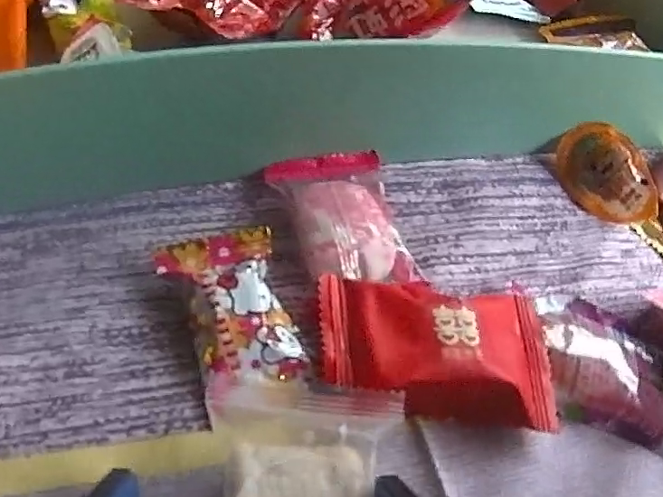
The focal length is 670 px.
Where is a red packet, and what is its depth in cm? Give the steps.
Pixel: (468, 359)
Edges: (431, 417), (445, 295)
Size in the image = √((445 - 431)² + (417 - 295)²) = 123 px
Real size ≈ 3.5 cm
Depth = focal length × real size / size in the image = 670 × 3.5 / 123 = 19.1 cm
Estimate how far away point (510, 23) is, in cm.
30.9
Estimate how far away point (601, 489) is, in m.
0.180
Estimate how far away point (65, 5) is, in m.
0.246
